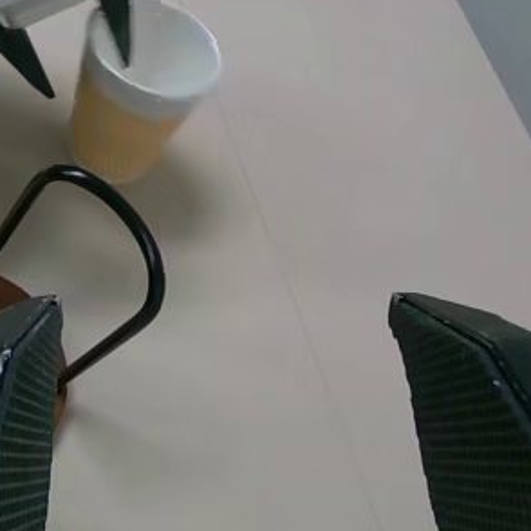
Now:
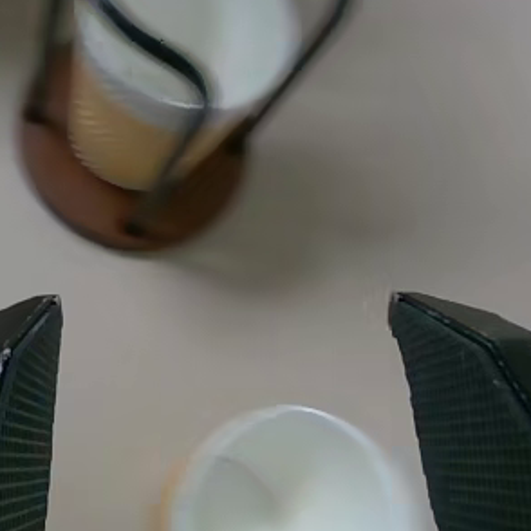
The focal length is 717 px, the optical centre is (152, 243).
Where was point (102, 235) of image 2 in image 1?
out of view
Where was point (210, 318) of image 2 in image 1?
out of view
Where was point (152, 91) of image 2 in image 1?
out of view
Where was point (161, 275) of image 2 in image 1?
out of view
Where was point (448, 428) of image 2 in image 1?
on the gripper
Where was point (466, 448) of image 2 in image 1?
on the gripper
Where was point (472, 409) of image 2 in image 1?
on the gripper
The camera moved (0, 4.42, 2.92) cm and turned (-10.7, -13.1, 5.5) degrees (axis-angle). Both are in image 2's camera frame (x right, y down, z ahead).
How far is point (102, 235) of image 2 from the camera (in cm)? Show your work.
In image 1: out of view, so can't triangulate
Depth by eye ≈ 29.3 cm
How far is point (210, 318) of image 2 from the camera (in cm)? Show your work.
In image 1: out of view, so can't triangulate
Depth by eye ≈ 29.8 cm
